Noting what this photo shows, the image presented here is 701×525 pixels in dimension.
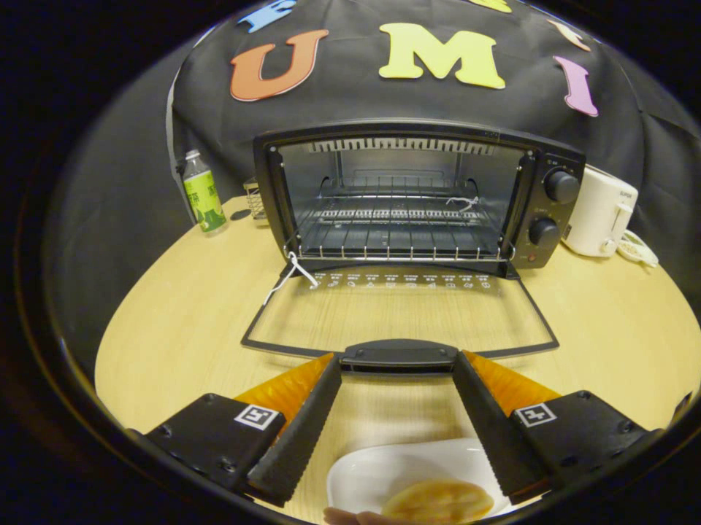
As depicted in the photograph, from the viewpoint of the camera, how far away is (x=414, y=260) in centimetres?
25.5

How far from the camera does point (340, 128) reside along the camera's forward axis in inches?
6.64

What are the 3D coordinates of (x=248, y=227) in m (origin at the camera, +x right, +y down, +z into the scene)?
(-0.209, -0.080, 0.450)

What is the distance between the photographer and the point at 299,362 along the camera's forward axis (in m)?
0.20

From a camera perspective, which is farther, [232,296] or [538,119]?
[538,119]

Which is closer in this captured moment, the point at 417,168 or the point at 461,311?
the point at 461,311

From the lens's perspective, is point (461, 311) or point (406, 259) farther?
point (406, 259)

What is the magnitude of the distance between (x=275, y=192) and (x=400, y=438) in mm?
270

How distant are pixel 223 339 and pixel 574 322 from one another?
399 mm

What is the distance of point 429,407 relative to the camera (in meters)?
0.14

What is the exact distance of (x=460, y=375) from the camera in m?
0.12

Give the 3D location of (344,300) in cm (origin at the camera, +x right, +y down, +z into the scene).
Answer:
(-0.7, 4.7, 25.5)

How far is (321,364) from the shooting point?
0.444 ft

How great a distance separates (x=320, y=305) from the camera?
9.95 inches

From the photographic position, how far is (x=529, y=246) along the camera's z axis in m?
0.21

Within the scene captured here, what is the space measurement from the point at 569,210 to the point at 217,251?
20.43 inches

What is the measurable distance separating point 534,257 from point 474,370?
0.20m
